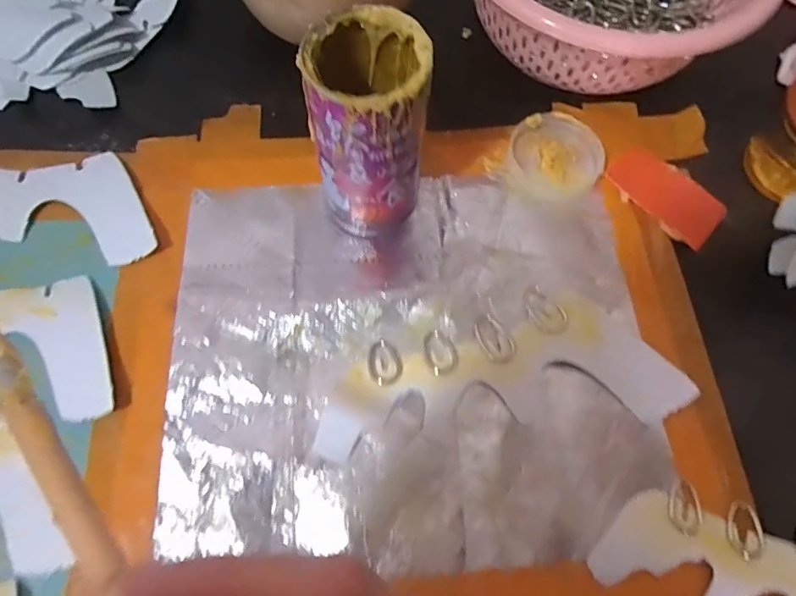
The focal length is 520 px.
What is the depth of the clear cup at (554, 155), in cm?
36.8
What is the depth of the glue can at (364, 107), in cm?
30.4
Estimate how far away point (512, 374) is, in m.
0.304
